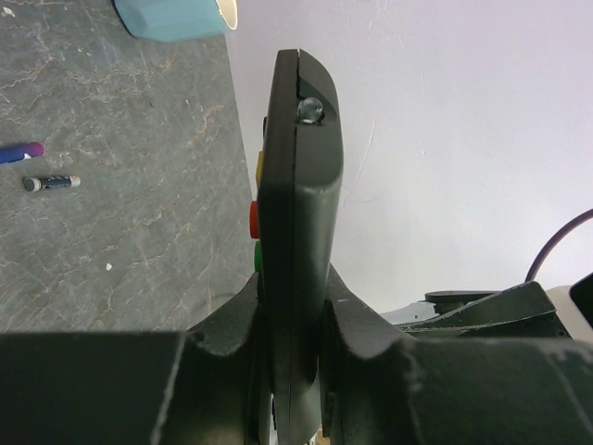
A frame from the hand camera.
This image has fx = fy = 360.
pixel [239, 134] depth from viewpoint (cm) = 73.9
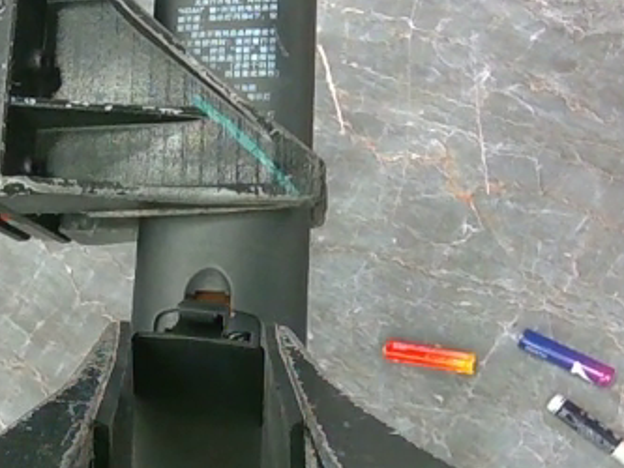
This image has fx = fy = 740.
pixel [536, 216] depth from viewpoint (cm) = 40.7
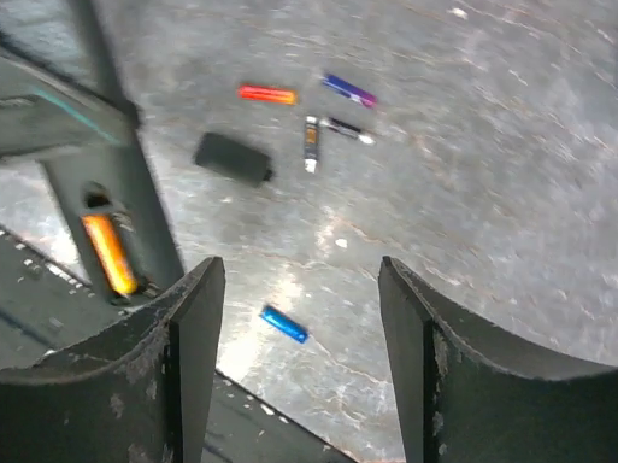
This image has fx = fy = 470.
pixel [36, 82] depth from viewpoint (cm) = 18.2
